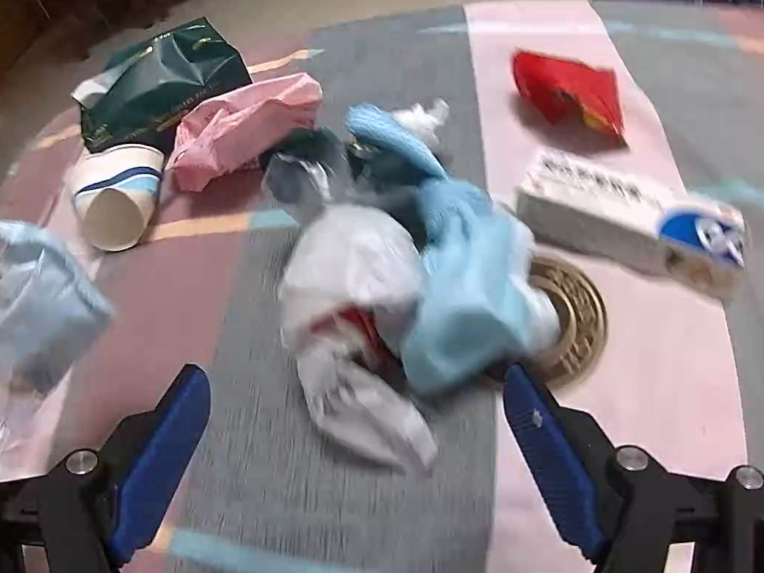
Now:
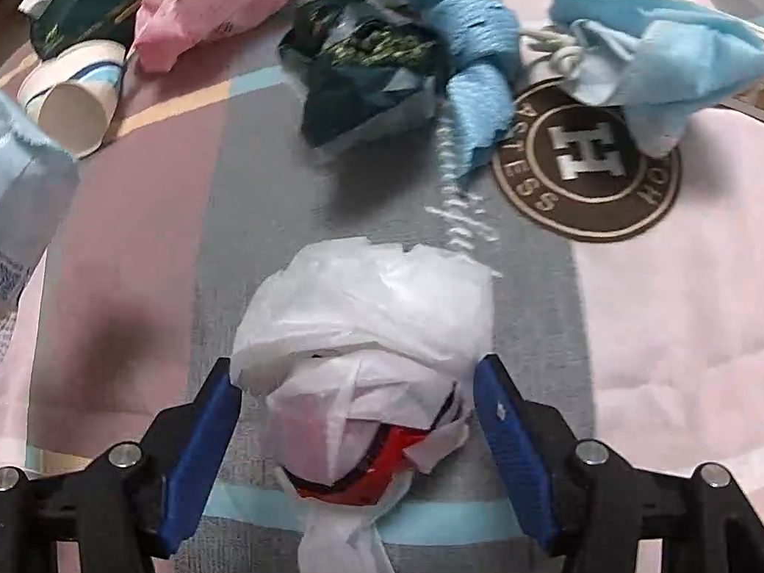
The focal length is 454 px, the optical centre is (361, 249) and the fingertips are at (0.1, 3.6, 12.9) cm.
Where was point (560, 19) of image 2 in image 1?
[518, 212]
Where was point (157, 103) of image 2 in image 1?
[188, 218]
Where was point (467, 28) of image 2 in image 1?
[445, 209]
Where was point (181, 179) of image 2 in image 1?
[202, 296]
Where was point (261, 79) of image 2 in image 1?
[276, 218]
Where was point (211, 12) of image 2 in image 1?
[240, 150]
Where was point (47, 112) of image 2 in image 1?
[93, 213]
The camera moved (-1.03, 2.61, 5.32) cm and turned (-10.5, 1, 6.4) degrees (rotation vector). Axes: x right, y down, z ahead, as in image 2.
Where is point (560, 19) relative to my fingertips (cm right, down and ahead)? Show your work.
Same point in image 1: (518, 212)
Lens distortion: too large to triangulate
Depth by eye ≈ 14.9 cm
Right of the camera ≈ 7.8 cm
Down from the camera ≈ -9.0 cm
Offset = (right, down, depth) − fingertips = (7.8, -9.0, 14.9) − (0.1, 3.6, 12.9) = (7.7, -12.6, 2.0) cm
Would closing now pinch that exact spot? no
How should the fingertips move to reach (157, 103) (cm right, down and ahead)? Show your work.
Same point in image 1: (188, 218)
Lens distortion: too large to triangulate
Depth by eye ≈ 25.1 cm
Right of the camera ≈ -12.7 cm
Down from the camera ≈ -9.0 cm
Offset = (right, down, depth) − fingertips = (-12.7, -9.0, 25.1) − (0.1, 3.6, 12.9) = (-12.8, -12.6, 12.2) cm
Would closing now pinch that exact spot? no
